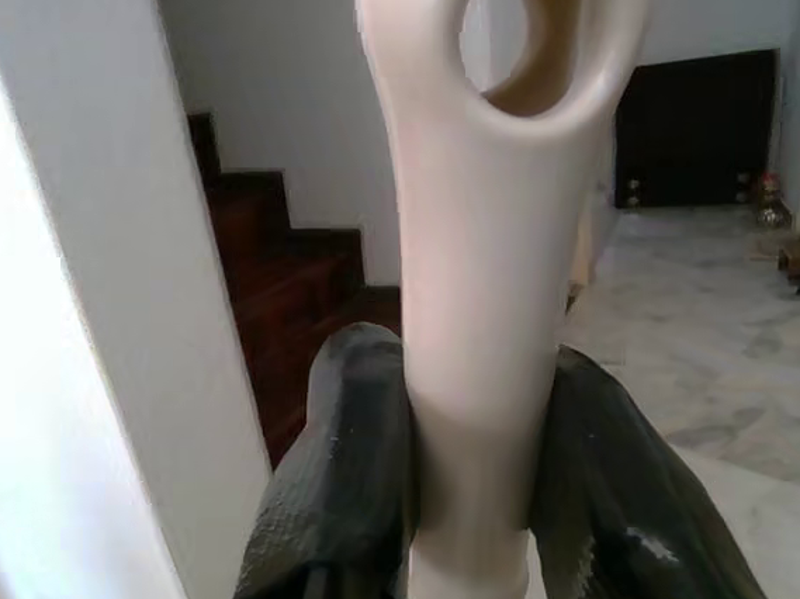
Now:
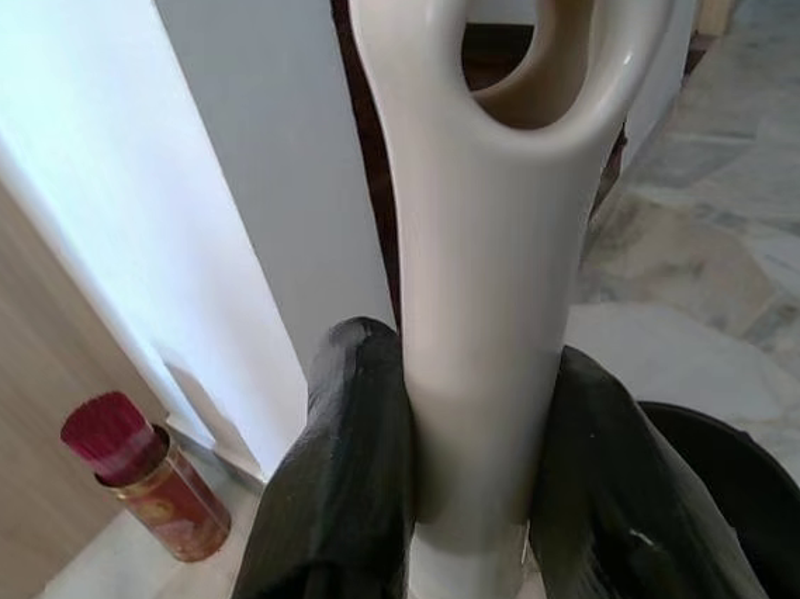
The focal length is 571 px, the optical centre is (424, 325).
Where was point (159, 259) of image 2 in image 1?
[53, 503]
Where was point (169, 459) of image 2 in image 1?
out of view
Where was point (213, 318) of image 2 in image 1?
[100, 560]
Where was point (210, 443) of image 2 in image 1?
out of view
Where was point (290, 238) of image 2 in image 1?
[181, 473]
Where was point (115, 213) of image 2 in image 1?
[16, 460]
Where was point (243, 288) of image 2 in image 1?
[132, 524]
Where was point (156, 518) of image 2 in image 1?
out of view
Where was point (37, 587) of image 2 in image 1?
out of view
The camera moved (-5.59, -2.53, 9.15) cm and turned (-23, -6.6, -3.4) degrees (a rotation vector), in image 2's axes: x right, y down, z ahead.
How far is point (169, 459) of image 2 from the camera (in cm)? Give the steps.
Same point in image 1: out of view, so can't triangulate
Depth by eye: about 81.3 cm
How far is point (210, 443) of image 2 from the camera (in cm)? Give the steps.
Same point in image 1: out of view, so can't triangulate
Depth by eye: about 96.9 cm
